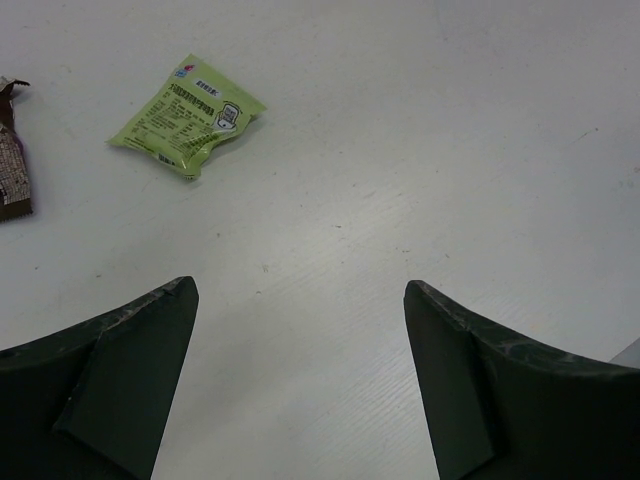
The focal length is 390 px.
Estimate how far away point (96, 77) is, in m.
0.33
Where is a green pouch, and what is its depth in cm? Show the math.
Pixel: (201, 109)
Opposite edges: (155, 158), (229, 80)
Size in the image = √((229 - 155)² + (158 - 80)²) = 108 px
Real size ≈ 8.9 cm
Depth = focal length · real size / size in the image = 390 · 8.9 / 108 = 32.1 cm
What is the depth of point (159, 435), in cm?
11.8
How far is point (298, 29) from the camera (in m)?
0.35
